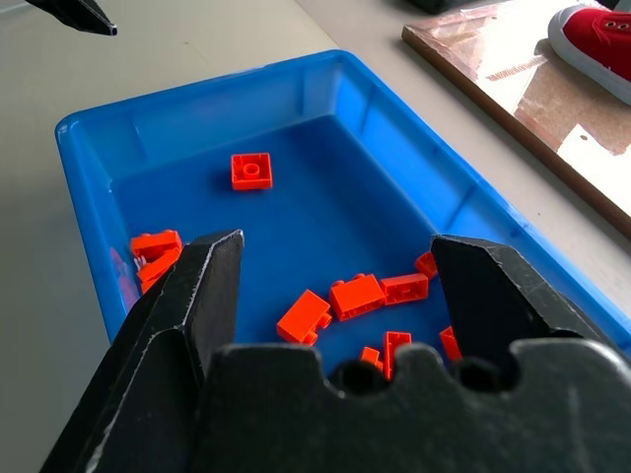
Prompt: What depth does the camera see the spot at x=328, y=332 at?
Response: 0.241 m

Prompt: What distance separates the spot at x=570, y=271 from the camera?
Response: 0.216 m

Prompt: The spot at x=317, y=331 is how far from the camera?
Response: 0.241 m

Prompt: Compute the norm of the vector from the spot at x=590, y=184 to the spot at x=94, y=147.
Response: 0.393 m

